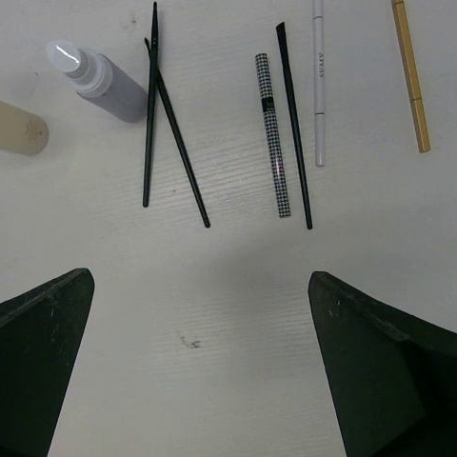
**Question:** Swinging the camera to the left, is the white pencil at 318,42 lost from view earlier or later than the middle of the current shot?
**Answer:** Earlier.

**Question:** If you counted objects on each side of the photo's vertical midline, which side's count, right or left, would leave out the white pencil at 318,42?
**Answer:** Left.

**Question:** If grasping right here misses the black pencil at 282,40, was the gripper too far to the right or left in the camera view?
**Answer:** Left.

